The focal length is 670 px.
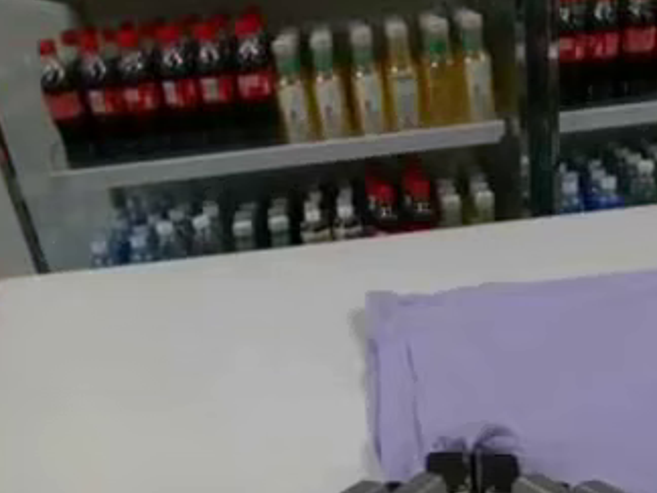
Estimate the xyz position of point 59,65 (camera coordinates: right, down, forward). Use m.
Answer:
(-0.493, -0.333, 1.367)

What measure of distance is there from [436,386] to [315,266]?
21.1 centimetres

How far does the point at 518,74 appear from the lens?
1.223 meters

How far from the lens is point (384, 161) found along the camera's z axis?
5.205ft

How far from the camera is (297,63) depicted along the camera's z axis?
1.347 meters

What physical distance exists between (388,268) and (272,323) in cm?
10.6

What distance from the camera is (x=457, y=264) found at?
0.513 m

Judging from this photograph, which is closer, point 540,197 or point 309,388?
point 309,388

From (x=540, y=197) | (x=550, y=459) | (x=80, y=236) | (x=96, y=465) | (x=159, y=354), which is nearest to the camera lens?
(x=550, y=459)

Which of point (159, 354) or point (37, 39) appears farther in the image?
point (37, 39)

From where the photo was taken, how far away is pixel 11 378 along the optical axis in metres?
0.460

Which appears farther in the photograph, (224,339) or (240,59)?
(240,59)

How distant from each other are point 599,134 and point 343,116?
659mm

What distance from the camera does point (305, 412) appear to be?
368 millimetres

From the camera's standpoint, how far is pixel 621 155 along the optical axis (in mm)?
1464

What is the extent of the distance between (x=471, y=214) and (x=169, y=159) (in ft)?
2.040

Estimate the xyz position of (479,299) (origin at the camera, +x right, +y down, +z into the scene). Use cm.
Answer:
(10.1, 3.5, 43.5)

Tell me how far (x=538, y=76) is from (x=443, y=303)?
930 mm

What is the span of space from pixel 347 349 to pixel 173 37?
3.561 feet

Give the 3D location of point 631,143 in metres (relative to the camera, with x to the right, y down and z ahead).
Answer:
(0.732, -0.252, 1.548)

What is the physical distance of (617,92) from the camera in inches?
52.81

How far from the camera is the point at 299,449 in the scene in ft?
1.112

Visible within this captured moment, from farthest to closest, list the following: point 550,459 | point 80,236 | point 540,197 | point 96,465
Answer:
point 80,236 → point 540,197 → point 96,465 → point 550,459
